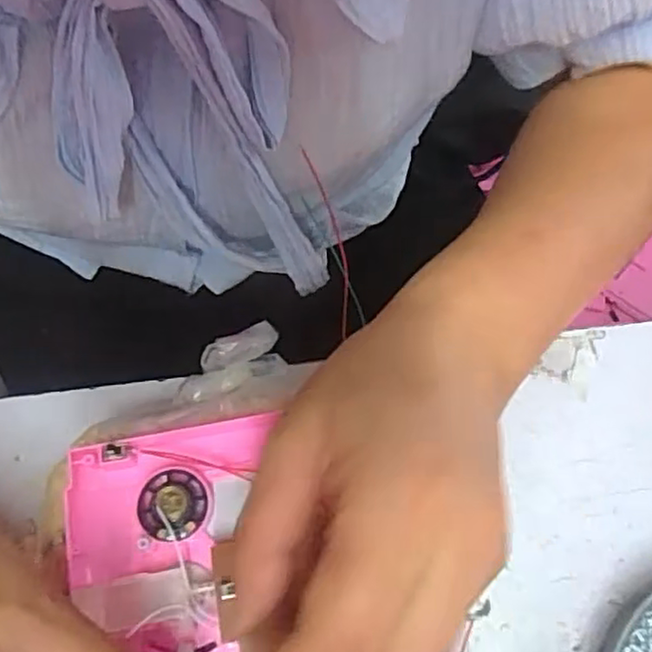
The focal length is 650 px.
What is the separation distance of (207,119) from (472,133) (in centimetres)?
26.3

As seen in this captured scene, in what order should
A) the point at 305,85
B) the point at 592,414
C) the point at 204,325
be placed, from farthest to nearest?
the point at 204,325
the point at 592,414
the point at 305,85

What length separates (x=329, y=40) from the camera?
0.785ft

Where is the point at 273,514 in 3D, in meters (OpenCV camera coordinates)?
(-0.015, 0.055, 0.192)

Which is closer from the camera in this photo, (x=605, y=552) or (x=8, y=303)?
(x=605, y=552)

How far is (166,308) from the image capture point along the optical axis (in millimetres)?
459

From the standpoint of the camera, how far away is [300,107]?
0.853 ft

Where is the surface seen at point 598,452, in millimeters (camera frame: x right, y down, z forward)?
(134, 62, 320)

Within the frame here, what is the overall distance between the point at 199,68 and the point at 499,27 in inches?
5.07

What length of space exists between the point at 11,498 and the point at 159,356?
0.179 meters

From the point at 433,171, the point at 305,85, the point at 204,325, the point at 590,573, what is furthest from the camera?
the point at 433,171

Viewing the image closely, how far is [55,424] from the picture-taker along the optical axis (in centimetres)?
31.8

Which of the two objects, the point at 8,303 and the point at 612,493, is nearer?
the point at 612,493

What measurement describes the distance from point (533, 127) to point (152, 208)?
0.600ft

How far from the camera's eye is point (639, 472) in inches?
12.53

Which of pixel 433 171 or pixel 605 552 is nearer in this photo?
pixel 605 552

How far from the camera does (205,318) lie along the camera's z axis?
1.488ft

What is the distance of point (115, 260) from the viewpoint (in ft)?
1.230

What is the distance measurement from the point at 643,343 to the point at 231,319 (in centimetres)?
25.8

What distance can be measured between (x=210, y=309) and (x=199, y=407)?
0.175 metres

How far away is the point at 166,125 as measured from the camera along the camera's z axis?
10.06 inches

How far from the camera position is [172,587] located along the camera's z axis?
252 millimetres

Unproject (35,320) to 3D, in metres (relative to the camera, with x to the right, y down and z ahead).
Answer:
(-0.207, -0.004, 0.466)
